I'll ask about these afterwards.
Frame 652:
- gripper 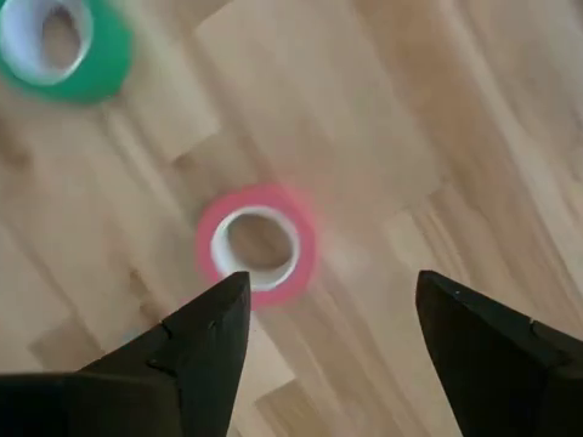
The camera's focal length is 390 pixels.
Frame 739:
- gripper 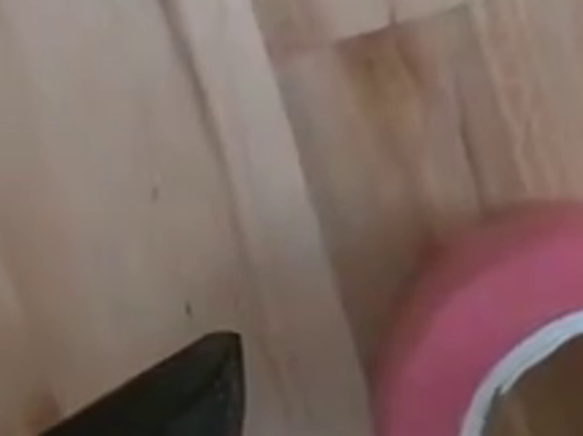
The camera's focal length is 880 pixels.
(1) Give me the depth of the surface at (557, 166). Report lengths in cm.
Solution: It's 12.2 cm away.
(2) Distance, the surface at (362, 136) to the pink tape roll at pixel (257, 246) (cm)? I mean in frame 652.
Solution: It's about 8.5 cm.
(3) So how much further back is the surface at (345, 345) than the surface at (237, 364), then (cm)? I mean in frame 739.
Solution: Close to 2.4 cm.
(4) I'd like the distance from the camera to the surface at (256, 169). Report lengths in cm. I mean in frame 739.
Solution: Around 12.5 cm.
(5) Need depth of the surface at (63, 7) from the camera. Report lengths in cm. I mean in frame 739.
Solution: I'd say 12.4 cm.
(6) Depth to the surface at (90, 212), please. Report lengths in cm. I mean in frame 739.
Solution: I'd say 12.8 cm.
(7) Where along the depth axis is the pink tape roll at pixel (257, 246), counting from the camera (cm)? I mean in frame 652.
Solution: Roughly 22.4 cm from the viewpoint.
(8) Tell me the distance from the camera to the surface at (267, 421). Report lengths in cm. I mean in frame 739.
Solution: 13.0 cm from the camera.
